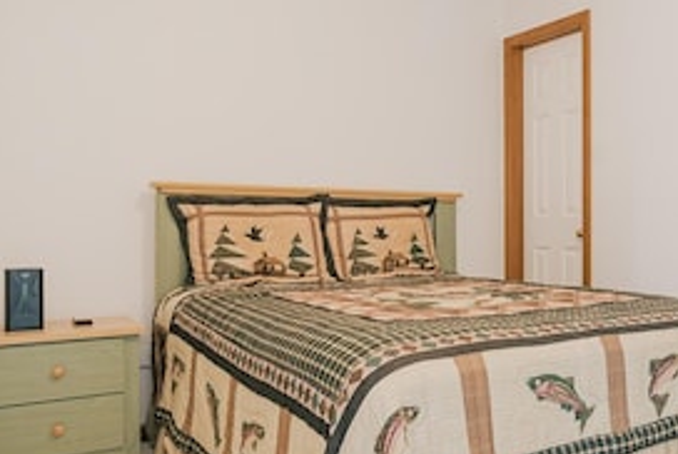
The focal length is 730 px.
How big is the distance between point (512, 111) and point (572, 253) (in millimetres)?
1008

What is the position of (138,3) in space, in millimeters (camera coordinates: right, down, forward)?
(-867, -1020, 3625)

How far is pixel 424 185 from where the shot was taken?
14.2 ft

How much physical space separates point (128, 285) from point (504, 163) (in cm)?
225

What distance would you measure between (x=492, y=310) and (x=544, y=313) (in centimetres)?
17

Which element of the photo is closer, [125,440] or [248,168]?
[125,440]

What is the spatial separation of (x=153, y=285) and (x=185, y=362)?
30.1 inches

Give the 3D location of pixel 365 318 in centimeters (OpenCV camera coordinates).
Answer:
(9, 27, 224)

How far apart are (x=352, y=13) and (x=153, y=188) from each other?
4.66 feet

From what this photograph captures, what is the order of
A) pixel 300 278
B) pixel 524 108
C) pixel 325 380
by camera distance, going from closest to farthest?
pixel 325 380, pixel 300 278, pixel 524 108

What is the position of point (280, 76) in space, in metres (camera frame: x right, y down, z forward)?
(-0.27, -0.78, 3.92)

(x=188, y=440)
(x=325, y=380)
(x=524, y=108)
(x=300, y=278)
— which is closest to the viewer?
(x=325, y=380)

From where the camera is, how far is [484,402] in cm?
176

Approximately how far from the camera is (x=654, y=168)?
3.34 meters

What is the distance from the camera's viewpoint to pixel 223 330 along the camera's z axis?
2618 mm

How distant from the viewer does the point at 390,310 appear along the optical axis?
2370mm

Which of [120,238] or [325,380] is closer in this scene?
[325,380]

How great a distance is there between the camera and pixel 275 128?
3.90 m

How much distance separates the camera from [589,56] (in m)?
3.75

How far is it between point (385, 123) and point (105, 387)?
199cm

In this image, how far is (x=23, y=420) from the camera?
2.94m

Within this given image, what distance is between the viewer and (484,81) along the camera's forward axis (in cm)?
448

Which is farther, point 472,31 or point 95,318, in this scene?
point 472,31
